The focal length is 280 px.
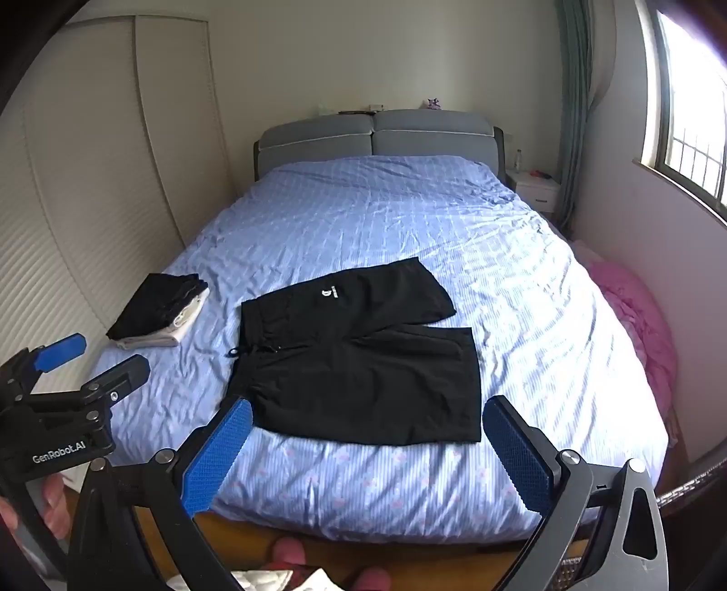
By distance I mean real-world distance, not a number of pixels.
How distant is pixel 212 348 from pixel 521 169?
7.832 feet

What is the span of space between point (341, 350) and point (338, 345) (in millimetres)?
15

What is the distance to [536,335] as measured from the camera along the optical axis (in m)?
0.55

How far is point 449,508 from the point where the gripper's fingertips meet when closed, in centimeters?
36.7

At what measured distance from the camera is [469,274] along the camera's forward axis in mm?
725

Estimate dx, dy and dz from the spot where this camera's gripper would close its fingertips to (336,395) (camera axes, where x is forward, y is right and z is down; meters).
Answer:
(0.358, -0.056, 0.115)

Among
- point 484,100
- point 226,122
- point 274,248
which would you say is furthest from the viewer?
point 226,122

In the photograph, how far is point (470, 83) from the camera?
1433 mm

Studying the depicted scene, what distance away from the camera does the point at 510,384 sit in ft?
1.53

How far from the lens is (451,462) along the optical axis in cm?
39.3

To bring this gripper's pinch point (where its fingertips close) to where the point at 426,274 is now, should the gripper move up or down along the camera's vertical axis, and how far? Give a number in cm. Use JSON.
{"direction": "up", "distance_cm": 13.2}

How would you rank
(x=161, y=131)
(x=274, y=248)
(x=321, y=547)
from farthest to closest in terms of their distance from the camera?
(x=161, y=131) → (x=274, y=248) → (x=321, y=547)

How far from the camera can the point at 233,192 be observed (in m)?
2.18

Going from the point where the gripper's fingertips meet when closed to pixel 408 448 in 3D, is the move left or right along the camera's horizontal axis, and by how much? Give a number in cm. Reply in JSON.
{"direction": "right", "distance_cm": 6.7}

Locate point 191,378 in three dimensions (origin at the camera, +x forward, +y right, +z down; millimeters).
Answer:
(547, -410, 156)

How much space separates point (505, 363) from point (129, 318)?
1013mm

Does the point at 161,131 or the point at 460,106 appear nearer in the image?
the point at 161,131

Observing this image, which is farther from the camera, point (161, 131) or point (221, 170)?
point (221, 170)

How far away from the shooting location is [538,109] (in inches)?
55.93

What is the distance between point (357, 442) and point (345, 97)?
220.0 centimetres

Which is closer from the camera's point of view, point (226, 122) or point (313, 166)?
point (313, 166)

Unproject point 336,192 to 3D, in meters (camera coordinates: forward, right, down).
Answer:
(1.283, -0.150, -0.585)

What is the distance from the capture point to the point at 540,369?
47.7cm

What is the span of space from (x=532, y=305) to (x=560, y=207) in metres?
1.66

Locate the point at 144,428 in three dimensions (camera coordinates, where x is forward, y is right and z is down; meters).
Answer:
(0.451, -0.518, 0.273)

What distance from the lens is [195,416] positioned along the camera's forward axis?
1.582ft

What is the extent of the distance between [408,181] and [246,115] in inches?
63.13
